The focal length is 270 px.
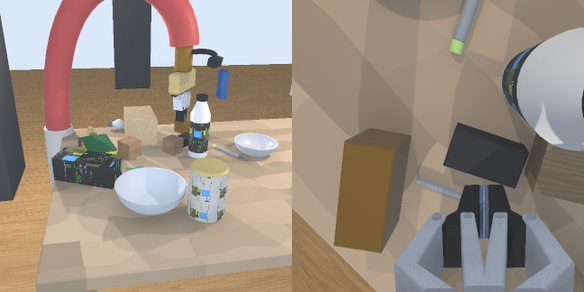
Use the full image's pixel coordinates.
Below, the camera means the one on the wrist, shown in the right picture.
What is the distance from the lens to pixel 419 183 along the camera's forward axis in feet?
0.82

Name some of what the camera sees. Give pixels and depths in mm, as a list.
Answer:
- block [486, 156]: 213 mm
- cube [560, 171]: 194 mm

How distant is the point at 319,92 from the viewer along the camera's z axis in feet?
0.81

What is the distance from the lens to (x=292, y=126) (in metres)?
0.26

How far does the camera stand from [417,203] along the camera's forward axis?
0.26 metres

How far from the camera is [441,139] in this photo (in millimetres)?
244

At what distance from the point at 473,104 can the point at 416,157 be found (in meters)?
0.07

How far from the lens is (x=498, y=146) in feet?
0.69

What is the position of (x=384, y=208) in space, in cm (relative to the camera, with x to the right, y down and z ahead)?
(-3.8, 4.5, 21.4)

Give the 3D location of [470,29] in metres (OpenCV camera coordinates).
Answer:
(0.027, -0.096, 0.215)

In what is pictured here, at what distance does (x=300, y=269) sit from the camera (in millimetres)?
1113

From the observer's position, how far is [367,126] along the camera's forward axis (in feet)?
0.82

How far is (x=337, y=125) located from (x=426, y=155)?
8.0 cm

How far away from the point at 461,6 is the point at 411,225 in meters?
0.20
